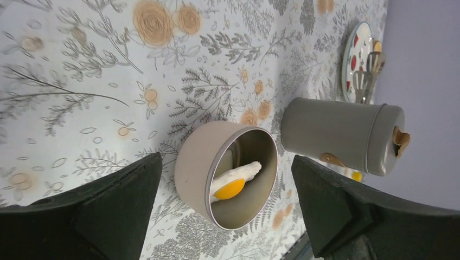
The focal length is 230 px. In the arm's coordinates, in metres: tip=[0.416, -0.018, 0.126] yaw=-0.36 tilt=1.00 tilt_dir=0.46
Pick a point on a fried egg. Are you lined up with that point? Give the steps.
Fried egg: pixel (227, 184)
Spot straight below the gripper: (143, 135)
Error right in the picture ≈ 0.068 m
Error up in the picture ≈ -0.059 m
Picture right, in the arm's axes = (cos(yaw), sin(yaw)) = (cos(-0.36), sin(-0.36)) = (0.936, -0.352)
Picture up, in the arm's axes = (-sin(yaw), cos(yaw)) = (0.352, 0.936)
Move = error right × picture right + error up × picture up = 0.068 × (0.936, -0.352) + (-0.059) × (0.352, 0.936) = (0.043, -0.079) m
New position = tip + move = (0.416, -0.018) + (0.043, -0.079) = (0.459, -0.097) m
Distance to move = √(0.043² + (-0.079)²) = 0.090 m
Lined up (within 0.02 m)? 0.090 ≥ 0.02, so no
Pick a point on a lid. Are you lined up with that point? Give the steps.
Lid: pixel (388, 139)
Spot straight below the gripper: (143, 135)
Error right in the picture ≈ 0.255 m
Error up in the picture ≈ -0.023 m
Picture right, in the arm's axes = (cos(yaw), sin(yaw)) = (cos(-0.36), sin(-0.36)) = (0.936, -0.352)
Picture up, in the arm's axes = (-sin(yaw), cos(yaw)) = (0.352, 0.936)
Move = error right × picture right + error up × picture up = 0.255 × (0.936, -0.352) + (-0.023) × (0.352, 0.936) = (0.231, -0.111) m
New position = tip + move = (0.416, -0.018) + (0.231, -0.111) = (0.647, -0.129) m
Distance to move = √(0.231² + (-0.111)²) = 0.256 m
Lined up (within 0.02 m)? 0.256 ≥ 0.02, so no
